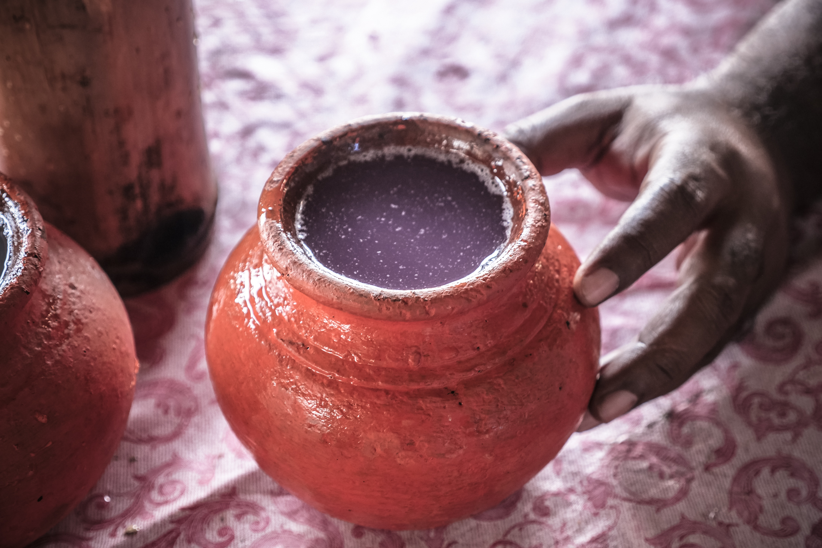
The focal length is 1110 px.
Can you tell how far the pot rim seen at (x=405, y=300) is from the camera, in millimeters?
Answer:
From the lens, the pot rim seen at (x=405, y=300) is about 337 mm away.
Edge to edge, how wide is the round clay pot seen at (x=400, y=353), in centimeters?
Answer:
The real-world width of the round clay pot seen at (x=400, y=353) is close to 12.8 cm.
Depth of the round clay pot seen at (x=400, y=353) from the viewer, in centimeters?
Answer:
The round clay pot seen at (x=400, y=353) appears at a camera distance of 35.0 cm.
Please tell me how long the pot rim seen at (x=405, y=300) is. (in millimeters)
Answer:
The object referred to as the pot rim seen at (x=405, y=300) is roughly 94 mm long.
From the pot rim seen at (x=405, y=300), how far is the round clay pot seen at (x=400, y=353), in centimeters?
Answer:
The straight-line distance between the pot rim seen at (x=405, y=300) and the round clay pot seen at (x=400, y=353) is 2.2 cm.
